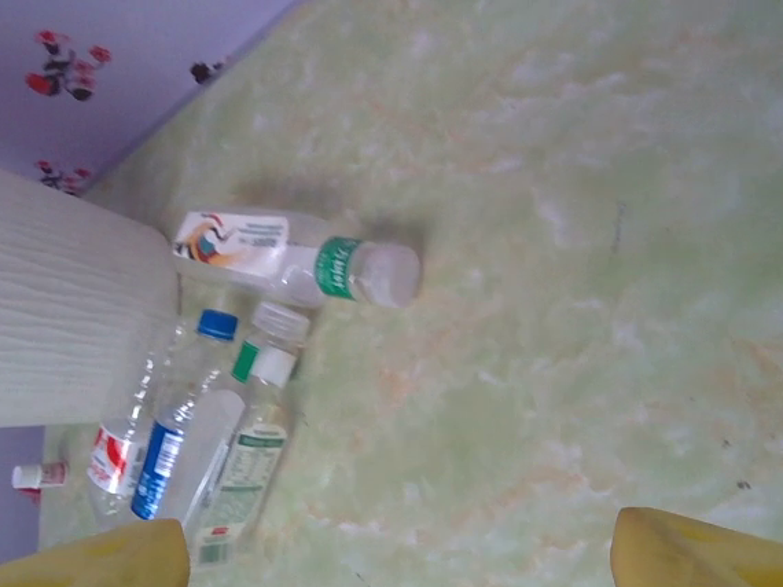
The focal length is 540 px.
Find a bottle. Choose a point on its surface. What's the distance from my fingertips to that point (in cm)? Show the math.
Where the fingertips would meet: pixel (398, 540), depth ~ 9.3 cm
Bottle: pixel (197, 364), depth ~ 44.6 cm
Forward = object depth - fingertip depth = 44.6 - 9.3 = 35.3 cm
Right of the fingertips ~ -16.2 cm
Down from the fingertips ~ -0.8 cm
Straight-line distance = sqrt(forward**2 + right**2 + down**2) = sqrt(35.3**2 + (-16.2)**2 + (-0.8)**2) = 38.8 cm
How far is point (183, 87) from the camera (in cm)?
61.2
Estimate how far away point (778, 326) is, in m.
0.230
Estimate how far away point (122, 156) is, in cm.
68.0
